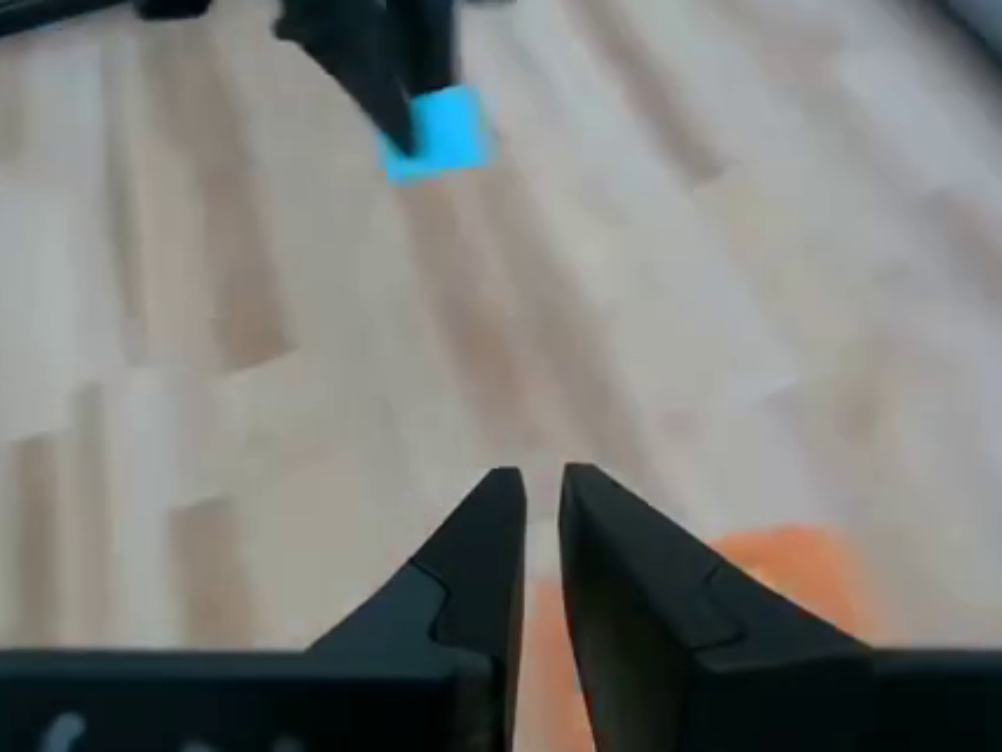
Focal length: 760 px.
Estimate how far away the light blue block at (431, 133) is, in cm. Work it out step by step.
Actual span: about 3.0 cm
Edges: (423, 98), (440, 171)
Apparent span = sqrt((440 - 423)^2 + (171 - 98)^2) = 75 px
Distance from the camera = focal length * actual span / apparent span = 760 * 3.0 / 75 = 30.4 cm
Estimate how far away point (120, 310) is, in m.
0.485
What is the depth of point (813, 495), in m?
0.382
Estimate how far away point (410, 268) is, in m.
0.479
